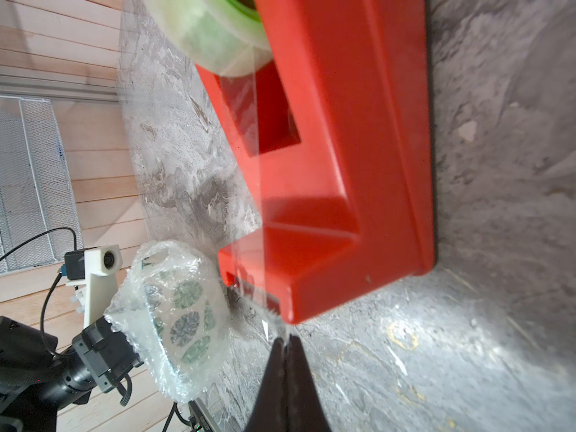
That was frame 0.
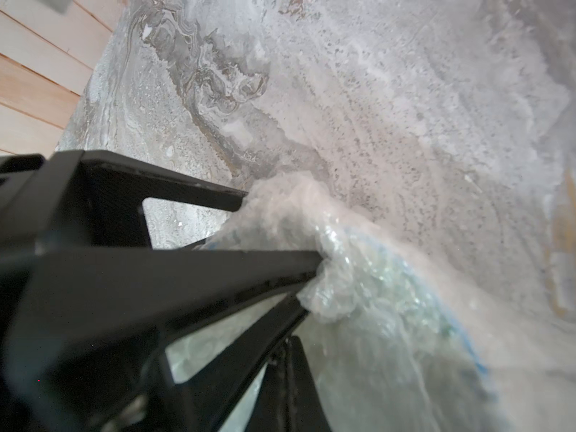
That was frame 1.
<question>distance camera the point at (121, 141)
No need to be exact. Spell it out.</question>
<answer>Twenty-eight centimetres</answer>
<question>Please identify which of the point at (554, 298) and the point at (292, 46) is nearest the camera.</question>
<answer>The point at (554, 298)</answer>
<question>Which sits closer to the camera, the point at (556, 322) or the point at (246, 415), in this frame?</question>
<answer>The point at (556, 322)</answer>
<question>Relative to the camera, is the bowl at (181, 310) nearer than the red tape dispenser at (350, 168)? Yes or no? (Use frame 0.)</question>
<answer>No</answer>
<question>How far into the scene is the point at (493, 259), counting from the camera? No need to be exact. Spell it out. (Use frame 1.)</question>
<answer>Ten centimetres</answer>
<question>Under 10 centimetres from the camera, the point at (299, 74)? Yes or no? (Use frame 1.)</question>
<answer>No</answer>
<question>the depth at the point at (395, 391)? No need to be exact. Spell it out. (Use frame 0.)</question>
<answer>Twelve centimetres</answer>
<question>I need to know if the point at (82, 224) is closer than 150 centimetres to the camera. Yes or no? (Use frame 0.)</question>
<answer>Yes</answer>
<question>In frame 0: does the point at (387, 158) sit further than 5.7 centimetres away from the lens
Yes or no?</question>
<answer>Yes</answer>
